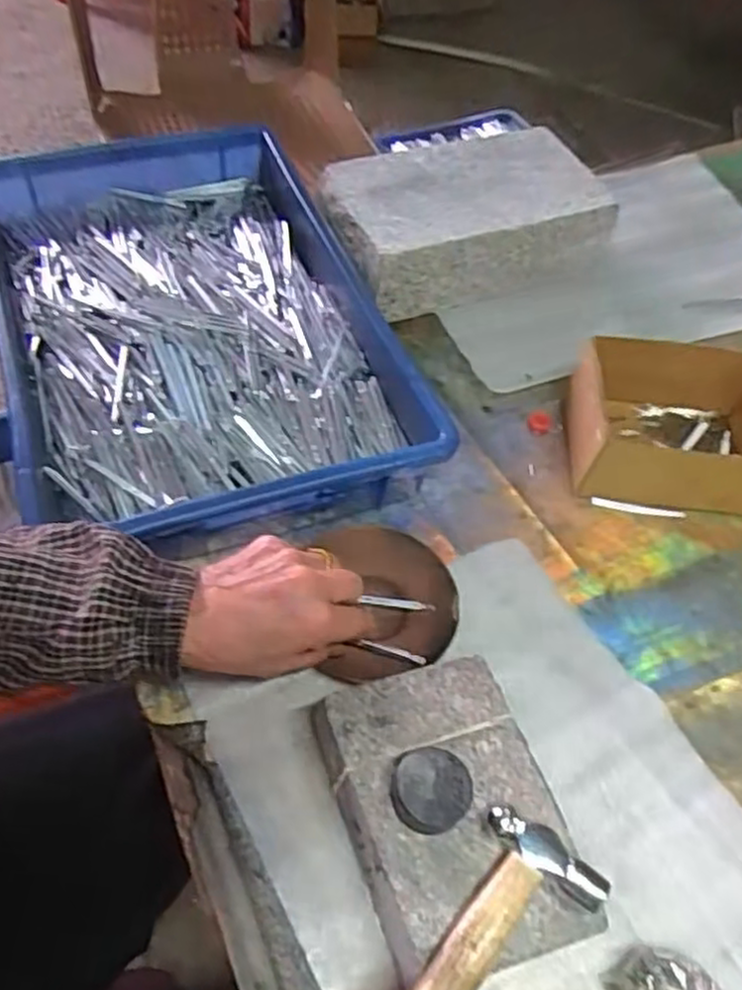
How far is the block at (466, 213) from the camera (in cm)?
70.4
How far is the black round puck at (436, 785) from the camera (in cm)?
37.4
